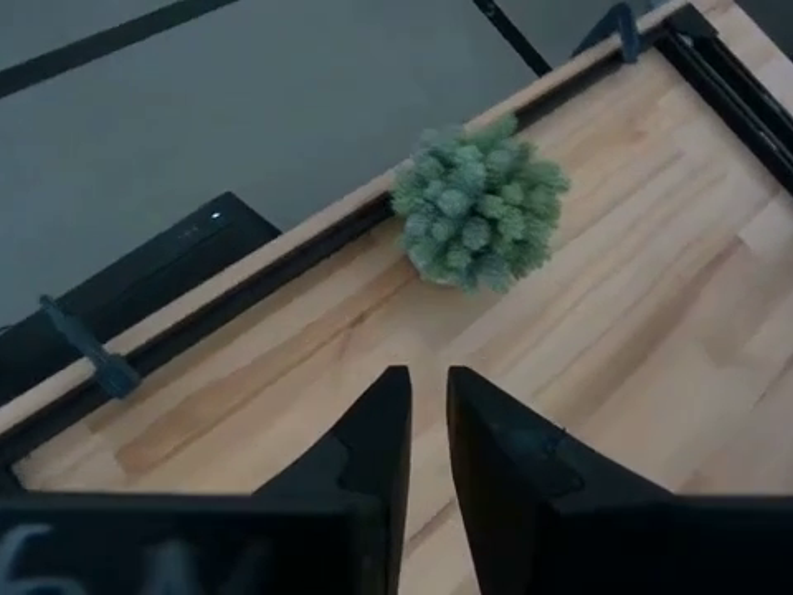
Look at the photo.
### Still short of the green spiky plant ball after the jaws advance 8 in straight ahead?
yes

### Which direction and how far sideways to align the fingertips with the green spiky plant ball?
right 2 in

